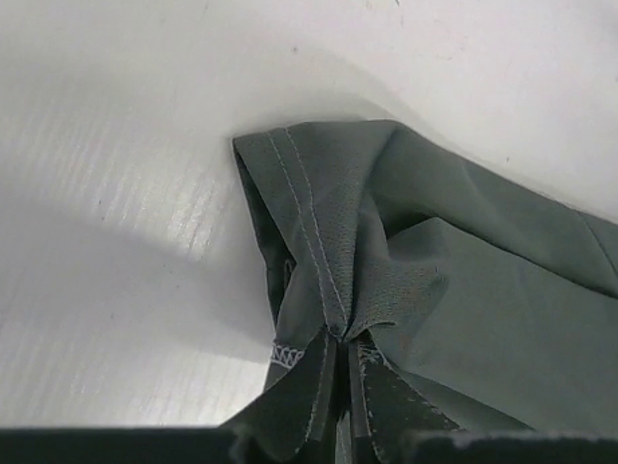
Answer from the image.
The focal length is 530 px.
| d(the stitched hem at (321, 242), the surface at (406, 133)) | 7.6 cm |
| estimated 3D distance, the surface at (62, 28) to the surface at (472, 116) | 15.9 cm |
| the surface at (75, 389) z distance from camera | 18.0 cm |
| the surface at (504, 110) vs the surface at (62, 28) nearer | the surface at (62, 28) |
| camera depth of the stitched hem at (321, 242) | 16.1 cm |
